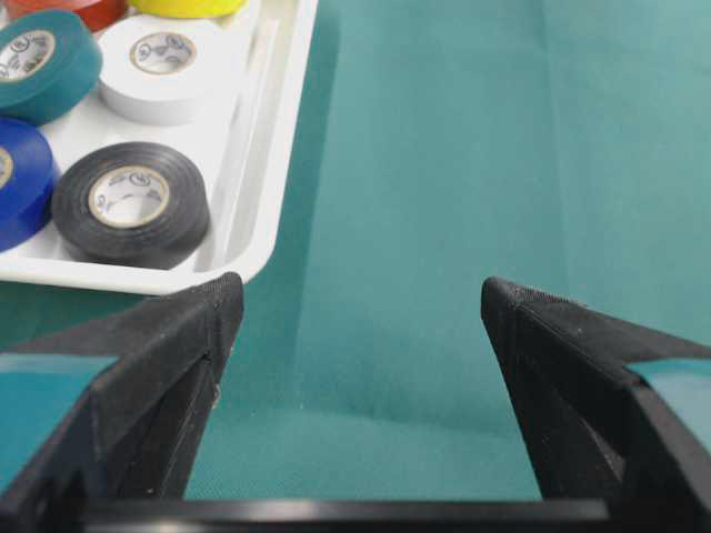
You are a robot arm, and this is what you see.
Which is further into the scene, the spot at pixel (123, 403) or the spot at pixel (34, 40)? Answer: The spot at pixel (34, 40)
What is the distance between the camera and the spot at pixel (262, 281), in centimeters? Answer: 33 centimetres
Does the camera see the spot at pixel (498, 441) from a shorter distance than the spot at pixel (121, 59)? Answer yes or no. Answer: Yes
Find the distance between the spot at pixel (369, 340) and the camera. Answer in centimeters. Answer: 32 centimetres
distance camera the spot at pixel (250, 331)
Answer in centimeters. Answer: 32 centimetres
